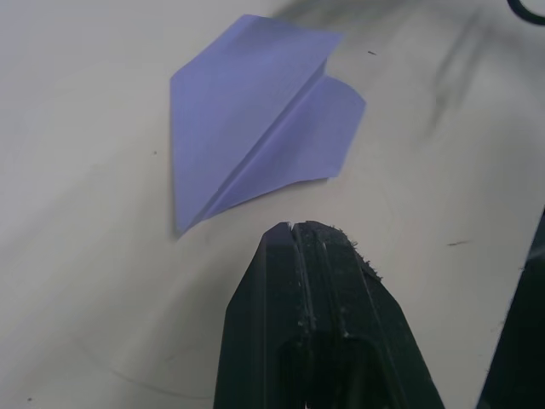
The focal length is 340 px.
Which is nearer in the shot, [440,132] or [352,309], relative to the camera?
[352,309]

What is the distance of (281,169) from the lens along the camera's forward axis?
0.565 feet

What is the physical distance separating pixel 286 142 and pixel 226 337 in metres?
0.134

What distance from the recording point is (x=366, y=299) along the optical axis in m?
0.063

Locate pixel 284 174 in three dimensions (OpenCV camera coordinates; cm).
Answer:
(0.6, -1.5, 17.1)

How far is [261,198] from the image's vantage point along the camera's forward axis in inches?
6.46

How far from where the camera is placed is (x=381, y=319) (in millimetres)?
61

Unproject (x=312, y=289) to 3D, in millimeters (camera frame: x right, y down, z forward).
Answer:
(7, 16, 63)

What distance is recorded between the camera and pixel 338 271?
2.56 inches

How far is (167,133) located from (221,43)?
85mm

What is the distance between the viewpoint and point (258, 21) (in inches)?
9.42

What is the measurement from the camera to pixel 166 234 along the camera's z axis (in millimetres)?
152

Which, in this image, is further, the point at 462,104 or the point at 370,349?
the point at 462,104

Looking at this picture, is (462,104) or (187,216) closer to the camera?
(187,216)

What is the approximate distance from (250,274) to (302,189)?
103mm

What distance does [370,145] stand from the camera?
0.199 m

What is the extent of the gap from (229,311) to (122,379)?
0.076 meters

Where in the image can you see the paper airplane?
(255, 145)
